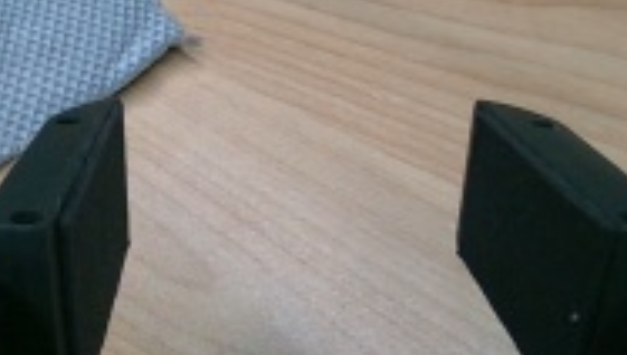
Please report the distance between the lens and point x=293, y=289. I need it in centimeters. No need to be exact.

14 centimeters

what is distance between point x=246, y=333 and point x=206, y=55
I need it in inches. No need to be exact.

3 inches

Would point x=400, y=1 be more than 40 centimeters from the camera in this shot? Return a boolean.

false

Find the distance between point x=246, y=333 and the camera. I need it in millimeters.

138 millimeters

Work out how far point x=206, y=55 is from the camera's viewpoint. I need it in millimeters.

179 millimeters

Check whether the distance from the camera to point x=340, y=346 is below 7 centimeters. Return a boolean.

false

